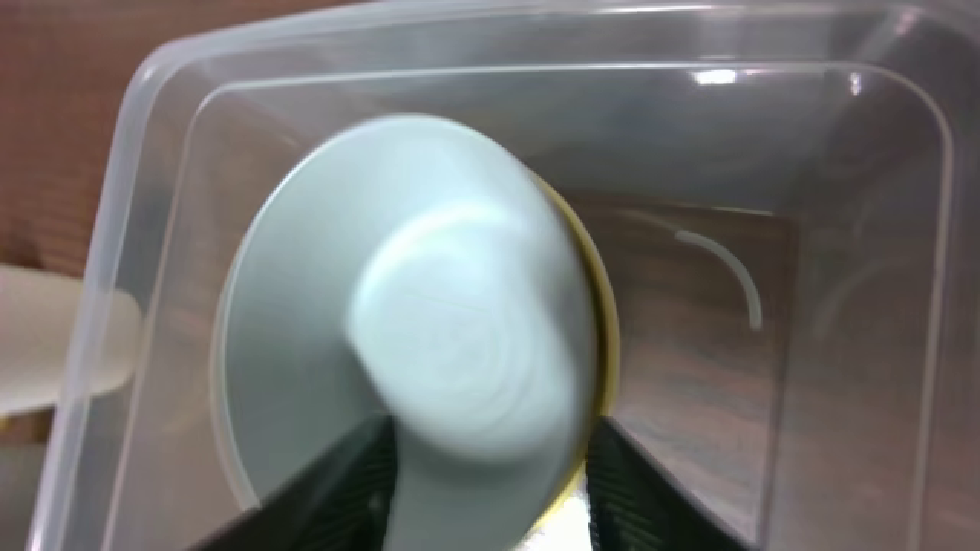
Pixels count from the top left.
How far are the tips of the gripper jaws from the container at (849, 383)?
approximately 4.6 inches
